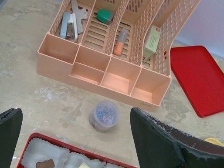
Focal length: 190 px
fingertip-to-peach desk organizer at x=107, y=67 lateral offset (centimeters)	right 6.1
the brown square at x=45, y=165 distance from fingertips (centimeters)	26.4
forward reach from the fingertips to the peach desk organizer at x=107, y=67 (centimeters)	24.6
